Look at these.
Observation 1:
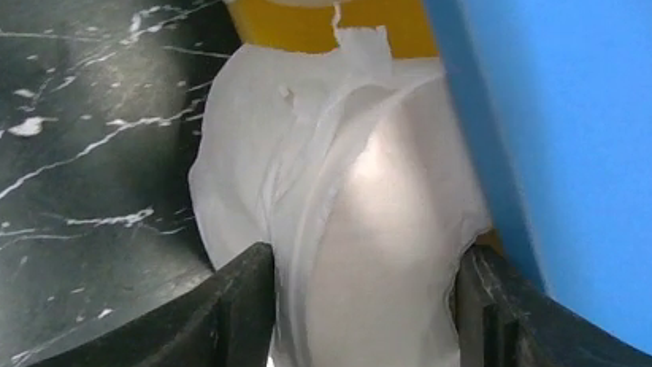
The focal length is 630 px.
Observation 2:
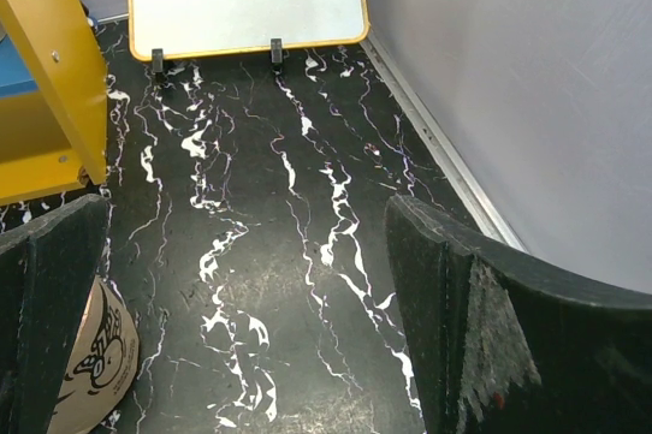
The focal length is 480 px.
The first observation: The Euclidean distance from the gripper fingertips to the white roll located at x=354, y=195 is 27 millimeters.
